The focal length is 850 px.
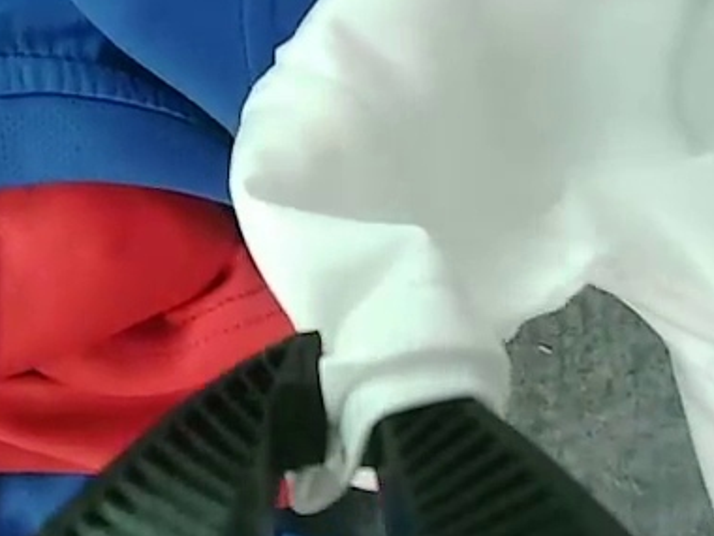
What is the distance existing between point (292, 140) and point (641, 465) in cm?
12.5

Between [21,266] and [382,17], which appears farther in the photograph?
[21,266]

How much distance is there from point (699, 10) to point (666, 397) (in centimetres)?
9.3

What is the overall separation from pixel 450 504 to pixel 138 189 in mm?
111

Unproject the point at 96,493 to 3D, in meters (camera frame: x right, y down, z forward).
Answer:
(-0.029, 0.025, 0.096)

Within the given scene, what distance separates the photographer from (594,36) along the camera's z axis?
0.167 metres

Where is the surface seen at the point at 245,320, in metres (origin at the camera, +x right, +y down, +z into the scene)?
(-0.026, 0.012, 0.196)

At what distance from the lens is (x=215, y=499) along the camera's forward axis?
9.6 cm

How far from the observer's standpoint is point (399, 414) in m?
0.114

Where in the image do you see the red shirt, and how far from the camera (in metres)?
(31, 301), 0.179 metres

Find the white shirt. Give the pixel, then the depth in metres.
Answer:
[630, 96], 0.169 metres

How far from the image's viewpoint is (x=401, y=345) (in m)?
0.121

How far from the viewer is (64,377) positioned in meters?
0.190

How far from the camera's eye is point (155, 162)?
0.178 meters

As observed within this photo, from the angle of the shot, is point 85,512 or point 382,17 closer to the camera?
point 85,512

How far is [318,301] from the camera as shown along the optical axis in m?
0.133

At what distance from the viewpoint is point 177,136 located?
0.182 metres

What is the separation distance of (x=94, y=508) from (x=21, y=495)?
5.17 inches

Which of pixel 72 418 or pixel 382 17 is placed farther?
pixel 72 418
